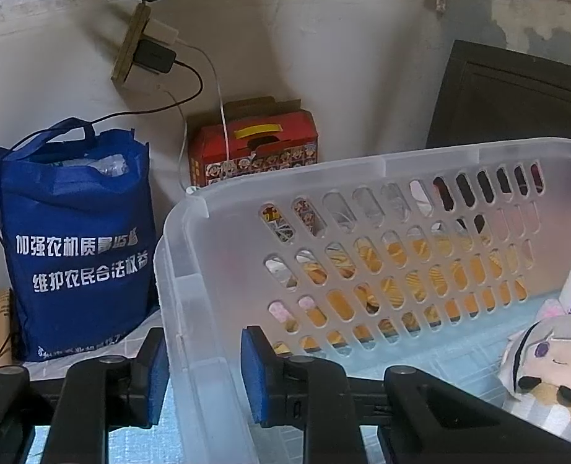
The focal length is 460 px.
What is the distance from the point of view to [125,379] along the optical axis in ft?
0.312

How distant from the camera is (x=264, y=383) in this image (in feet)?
0.336

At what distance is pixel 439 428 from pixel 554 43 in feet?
3.698

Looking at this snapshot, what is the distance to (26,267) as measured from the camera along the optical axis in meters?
0.613

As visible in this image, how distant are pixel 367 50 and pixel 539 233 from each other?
2.685 feet

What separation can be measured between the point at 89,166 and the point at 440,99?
89.4 cm

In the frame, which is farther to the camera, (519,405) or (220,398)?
(519,405)

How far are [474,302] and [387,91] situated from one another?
0.887m

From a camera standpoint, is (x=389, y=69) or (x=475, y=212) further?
(x=389, y=69)

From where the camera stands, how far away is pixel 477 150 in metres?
0.244

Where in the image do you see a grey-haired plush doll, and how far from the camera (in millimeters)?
[562,376], 181 millimeters

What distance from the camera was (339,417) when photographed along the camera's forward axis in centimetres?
7.8

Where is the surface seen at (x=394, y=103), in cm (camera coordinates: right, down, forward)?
(27.9, -31.4, 109.8)

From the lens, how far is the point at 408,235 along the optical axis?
0.250m

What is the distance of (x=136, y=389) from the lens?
0.094 meters

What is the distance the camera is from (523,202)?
0.885 feet

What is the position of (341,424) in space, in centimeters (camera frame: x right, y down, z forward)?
(1.1, 3.3, 7.6)
